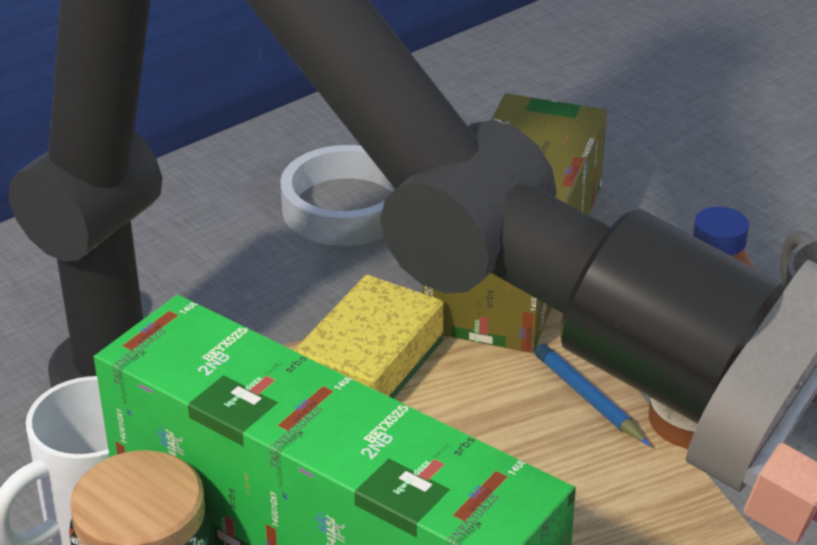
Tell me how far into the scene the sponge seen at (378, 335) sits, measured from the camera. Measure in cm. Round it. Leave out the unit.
104
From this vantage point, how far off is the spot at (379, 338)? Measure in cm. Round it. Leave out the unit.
104
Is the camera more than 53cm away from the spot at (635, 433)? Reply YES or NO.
YES
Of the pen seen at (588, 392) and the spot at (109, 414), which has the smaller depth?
spot at (109, 414)
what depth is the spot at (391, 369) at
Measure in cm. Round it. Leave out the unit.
102
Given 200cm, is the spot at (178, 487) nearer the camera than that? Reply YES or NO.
YES
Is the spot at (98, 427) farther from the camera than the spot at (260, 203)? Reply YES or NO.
NO
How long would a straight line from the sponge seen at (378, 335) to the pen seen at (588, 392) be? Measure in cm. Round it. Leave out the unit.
13
